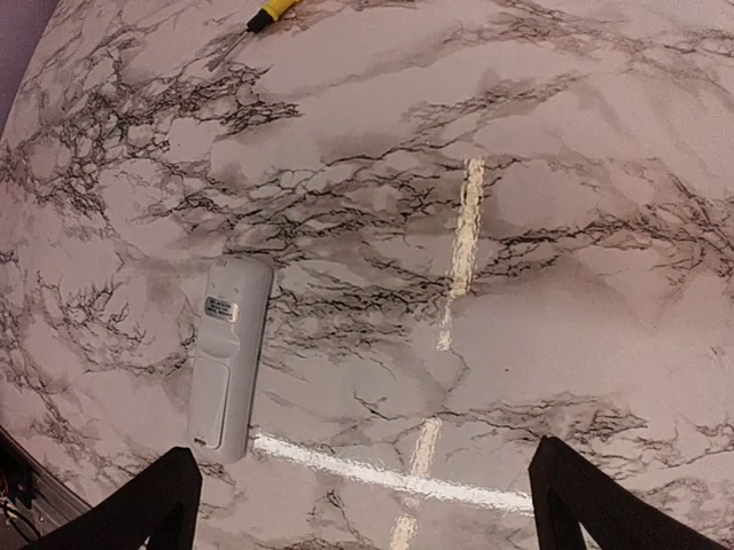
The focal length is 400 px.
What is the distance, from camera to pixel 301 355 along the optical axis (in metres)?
0.245

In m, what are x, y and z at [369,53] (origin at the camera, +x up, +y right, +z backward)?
(0.157, 0.009, -0.255)

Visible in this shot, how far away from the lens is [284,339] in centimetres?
24.9

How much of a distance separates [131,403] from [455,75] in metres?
0.354

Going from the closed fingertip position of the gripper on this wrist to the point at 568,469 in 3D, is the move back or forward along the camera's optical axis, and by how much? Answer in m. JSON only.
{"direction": "back", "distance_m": 0.019}

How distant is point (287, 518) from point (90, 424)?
0.213 m

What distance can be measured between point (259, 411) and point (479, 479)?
14.8 cm

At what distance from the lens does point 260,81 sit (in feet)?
0.908

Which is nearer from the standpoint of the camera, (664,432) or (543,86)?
(664,432)

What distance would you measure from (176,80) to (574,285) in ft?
1.168

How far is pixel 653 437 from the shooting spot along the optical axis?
181 mm

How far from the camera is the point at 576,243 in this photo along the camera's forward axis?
208 millimetres

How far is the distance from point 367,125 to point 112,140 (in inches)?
10.10

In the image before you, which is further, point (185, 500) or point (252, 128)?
point (252, 128)

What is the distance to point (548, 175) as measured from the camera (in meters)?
0.215

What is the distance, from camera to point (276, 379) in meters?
0.248

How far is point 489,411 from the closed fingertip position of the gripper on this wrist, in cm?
14.2

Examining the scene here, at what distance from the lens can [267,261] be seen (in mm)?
258

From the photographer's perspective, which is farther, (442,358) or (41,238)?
(41,238)

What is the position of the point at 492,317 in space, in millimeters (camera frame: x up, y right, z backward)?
(-26, 77, -217)

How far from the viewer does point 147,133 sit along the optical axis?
1.003ft

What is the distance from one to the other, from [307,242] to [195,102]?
0.167 m

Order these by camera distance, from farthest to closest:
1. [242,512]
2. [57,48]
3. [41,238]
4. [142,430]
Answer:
1. [57,48]
2. [41,238]
3. [142,430]
4. [242,512]

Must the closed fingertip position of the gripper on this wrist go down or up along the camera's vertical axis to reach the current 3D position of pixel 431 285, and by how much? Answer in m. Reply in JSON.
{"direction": "up", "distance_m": 0.043}

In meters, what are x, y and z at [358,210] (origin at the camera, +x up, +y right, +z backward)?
(0.038, 0.000, -0.245)

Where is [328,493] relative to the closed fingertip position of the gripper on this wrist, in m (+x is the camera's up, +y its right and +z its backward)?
(-0.094, -0.022, -0.137)

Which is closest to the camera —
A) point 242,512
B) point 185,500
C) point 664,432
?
point 185,500
